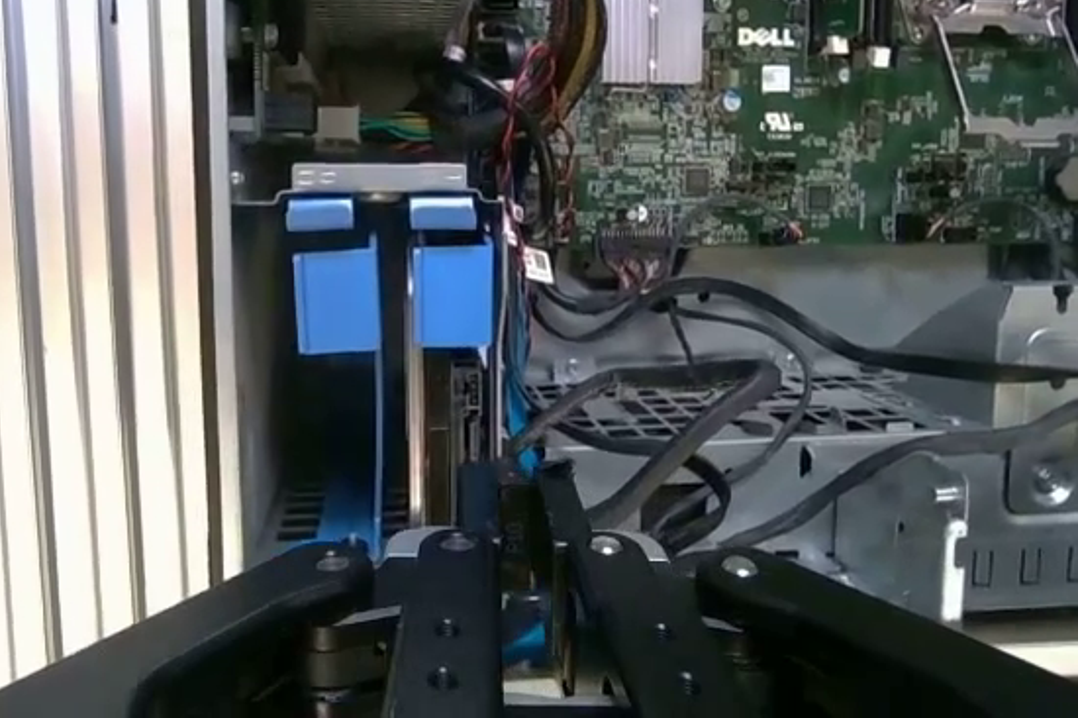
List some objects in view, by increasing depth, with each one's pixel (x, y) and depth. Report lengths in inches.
1. black cable: [979, 442]; 9.6 in
2. black cable: [467, 75]; 10.1 in
3. black cable: [708, 206]; 13.7 in

